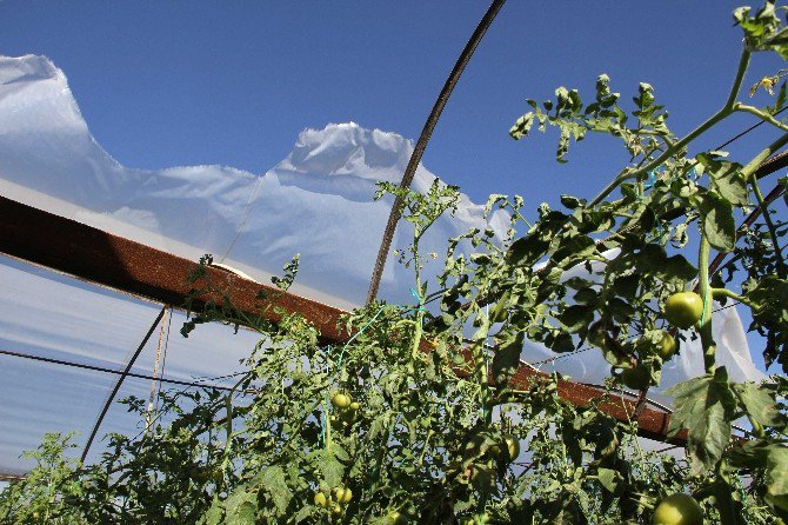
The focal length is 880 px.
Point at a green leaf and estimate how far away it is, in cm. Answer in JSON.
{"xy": [703, 417], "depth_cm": 124.2}
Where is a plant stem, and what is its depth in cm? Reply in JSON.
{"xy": [685, 140], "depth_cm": 142.9}
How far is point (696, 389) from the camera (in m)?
1.279
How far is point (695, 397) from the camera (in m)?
1.268
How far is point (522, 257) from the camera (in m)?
1.564
